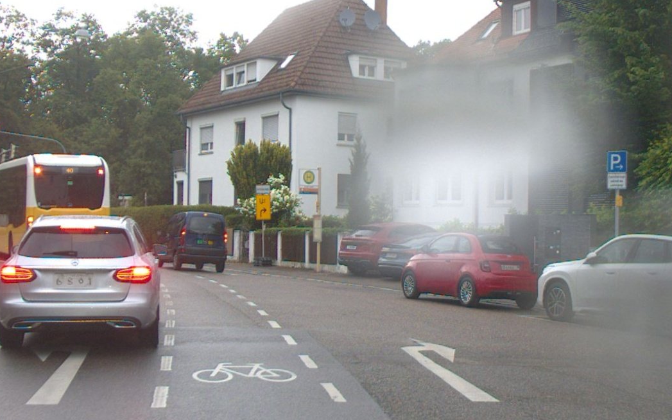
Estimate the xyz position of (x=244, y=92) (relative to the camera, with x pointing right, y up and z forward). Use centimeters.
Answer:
(-466, 573, 5303)

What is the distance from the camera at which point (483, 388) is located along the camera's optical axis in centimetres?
893

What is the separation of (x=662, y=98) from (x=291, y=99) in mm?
28271

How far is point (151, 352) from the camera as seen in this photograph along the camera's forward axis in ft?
35.6

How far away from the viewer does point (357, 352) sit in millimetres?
10911

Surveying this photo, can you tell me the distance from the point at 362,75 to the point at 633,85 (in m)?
28.5

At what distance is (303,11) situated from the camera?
5691cm

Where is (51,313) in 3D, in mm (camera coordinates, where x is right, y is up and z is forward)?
(-2906, -1006, 10647)

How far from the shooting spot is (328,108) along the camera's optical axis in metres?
50.5

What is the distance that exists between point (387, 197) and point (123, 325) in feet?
107

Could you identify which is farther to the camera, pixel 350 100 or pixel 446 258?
pixel 350 100

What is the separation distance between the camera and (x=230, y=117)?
182ft

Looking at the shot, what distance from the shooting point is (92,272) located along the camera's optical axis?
35.3 ft

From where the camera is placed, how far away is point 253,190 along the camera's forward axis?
42267mm

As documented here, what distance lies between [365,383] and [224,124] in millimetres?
47790

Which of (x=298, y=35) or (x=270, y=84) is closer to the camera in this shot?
(x=270, y=84)

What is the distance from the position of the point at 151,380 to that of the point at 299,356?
2056mm

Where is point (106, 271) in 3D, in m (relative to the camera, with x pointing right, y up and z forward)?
(-2.39, -0.61, 10.84)

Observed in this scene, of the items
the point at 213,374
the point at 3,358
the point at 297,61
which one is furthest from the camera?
the point at 297,61

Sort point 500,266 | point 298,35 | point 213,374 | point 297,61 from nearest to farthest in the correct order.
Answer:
point 213,374 → point 500,266 → point 297,61 → point 298,35

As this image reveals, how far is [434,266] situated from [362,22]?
3259cm

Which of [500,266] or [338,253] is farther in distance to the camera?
[338,253]

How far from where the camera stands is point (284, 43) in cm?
5468
